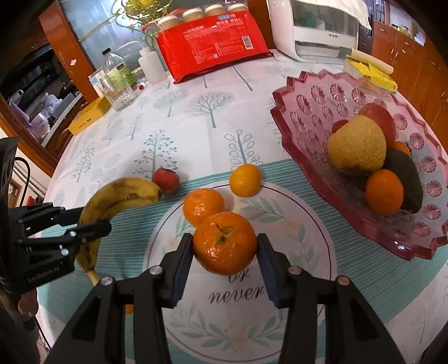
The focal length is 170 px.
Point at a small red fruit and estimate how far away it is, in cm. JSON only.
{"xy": [166, 180], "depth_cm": 18.5}
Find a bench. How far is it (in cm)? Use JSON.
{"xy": [196, 117], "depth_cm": 27.2}
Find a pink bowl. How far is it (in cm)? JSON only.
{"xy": [308, 112], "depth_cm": 18.1}
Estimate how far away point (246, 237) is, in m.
0.103
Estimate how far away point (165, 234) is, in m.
0.181
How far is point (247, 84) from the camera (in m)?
0.301
